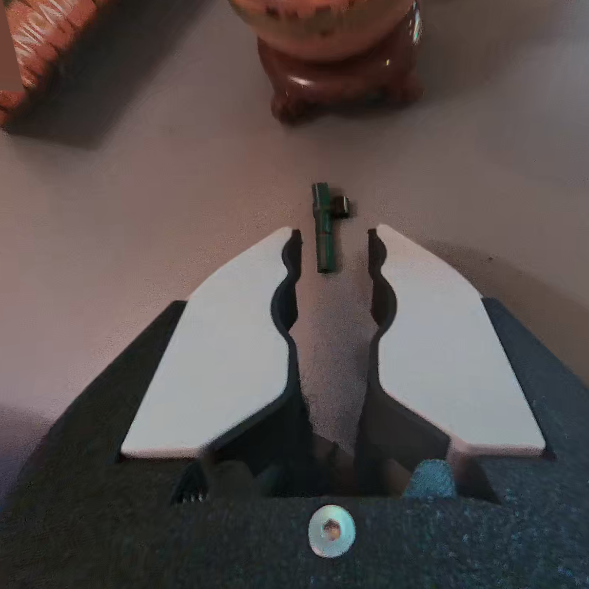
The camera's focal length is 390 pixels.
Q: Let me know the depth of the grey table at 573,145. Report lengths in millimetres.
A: 152
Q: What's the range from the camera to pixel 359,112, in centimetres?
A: 18.3
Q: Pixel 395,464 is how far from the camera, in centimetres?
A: 14.9
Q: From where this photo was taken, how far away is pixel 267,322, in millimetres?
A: 90
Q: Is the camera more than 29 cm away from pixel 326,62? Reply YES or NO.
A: NO
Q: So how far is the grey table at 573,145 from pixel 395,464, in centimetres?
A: 15.0
